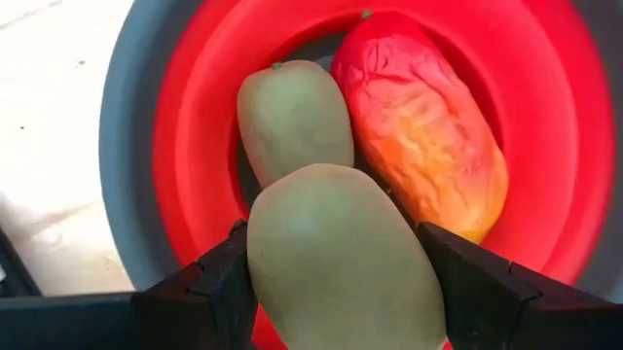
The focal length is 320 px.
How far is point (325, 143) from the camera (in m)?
0.136
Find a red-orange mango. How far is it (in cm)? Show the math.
Pixel: (423, 131)
Opposite edges: (349, 35), (493, 223)
Size in pixels = sqrt((493 - 349)**2 + (223 - 35)**2) = 237 px
True size ~ 10.8 cm
Distance = focal length * true size / size in pixels = 320 * 10.8 / 237 = 14.6 cm
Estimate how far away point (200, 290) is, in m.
0.063
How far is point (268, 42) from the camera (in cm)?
13.6
